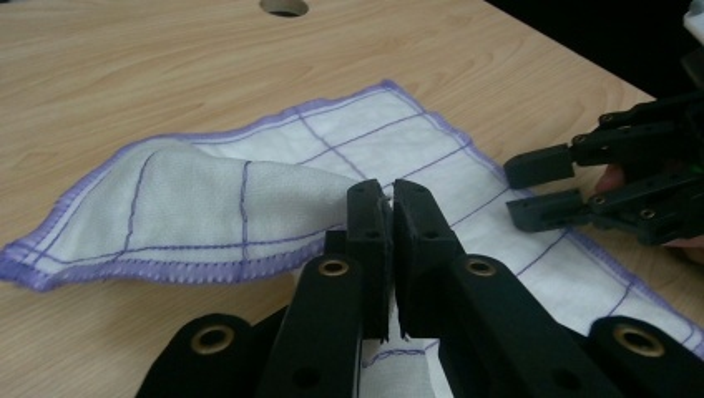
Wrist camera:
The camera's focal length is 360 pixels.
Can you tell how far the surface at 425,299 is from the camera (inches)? 3.1 in.
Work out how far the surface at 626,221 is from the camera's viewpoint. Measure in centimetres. 18.9 cm.
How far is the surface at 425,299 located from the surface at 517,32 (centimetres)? 43.4 cm.
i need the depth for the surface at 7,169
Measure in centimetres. 20.0 cm.
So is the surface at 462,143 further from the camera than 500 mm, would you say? Nope.
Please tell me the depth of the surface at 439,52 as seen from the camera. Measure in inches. 14.1 in.
